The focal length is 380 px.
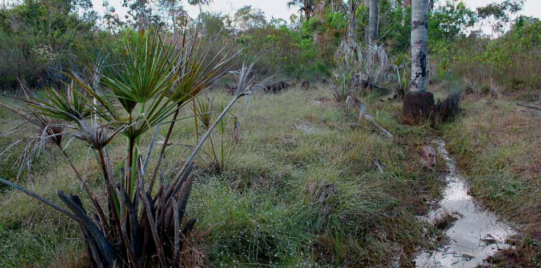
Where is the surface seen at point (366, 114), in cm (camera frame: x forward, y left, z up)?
(676, -172, 34)

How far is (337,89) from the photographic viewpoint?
821cm

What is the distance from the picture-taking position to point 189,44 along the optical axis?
2.38m

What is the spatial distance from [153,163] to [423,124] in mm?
4514

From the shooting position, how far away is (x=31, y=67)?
8.15 m

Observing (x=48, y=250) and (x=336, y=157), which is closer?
(x=48, y=250)

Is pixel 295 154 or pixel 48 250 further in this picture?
pixel 295 154

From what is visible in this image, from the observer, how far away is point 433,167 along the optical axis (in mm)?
4625

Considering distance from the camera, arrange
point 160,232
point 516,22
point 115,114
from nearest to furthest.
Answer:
point 115,114 → point 160,232 → point 516,22

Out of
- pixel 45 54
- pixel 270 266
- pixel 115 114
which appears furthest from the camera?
pixel 45 54

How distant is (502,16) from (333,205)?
25.1 metres

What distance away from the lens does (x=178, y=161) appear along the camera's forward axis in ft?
13.3

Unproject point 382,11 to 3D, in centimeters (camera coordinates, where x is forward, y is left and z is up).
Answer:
(1981, -588, 642)

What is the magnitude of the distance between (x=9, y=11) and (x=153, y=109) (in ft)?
30.7

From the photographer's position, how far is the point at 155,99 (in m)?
1.98

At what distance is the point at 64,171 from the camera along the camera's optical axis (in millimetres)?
3922

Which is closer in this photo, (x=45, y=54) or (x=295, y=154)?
(x=295, y=154)

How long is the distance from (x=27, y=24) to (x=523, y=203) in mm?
10323

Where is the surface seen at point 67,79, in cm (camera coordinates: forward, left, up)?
(834, 449, 120)

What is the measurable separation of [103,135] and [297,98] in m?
7.11

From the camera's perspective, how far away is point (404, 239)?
310 centimetres

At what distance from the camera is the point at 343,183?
3650mm

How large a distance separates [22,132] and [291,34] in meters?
12.1
